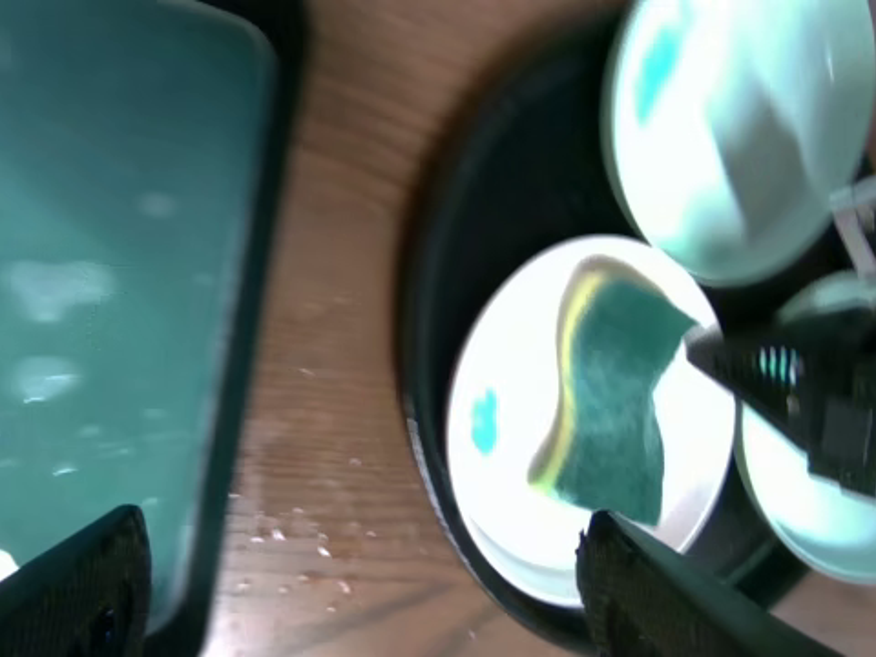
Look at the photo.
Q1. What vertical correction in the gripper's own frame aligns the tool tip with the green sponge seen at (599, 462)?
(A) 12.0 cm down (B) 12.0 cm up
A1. A

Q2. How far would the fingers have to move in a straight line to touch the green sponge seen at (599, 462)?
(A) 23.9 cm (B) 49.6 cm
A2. A

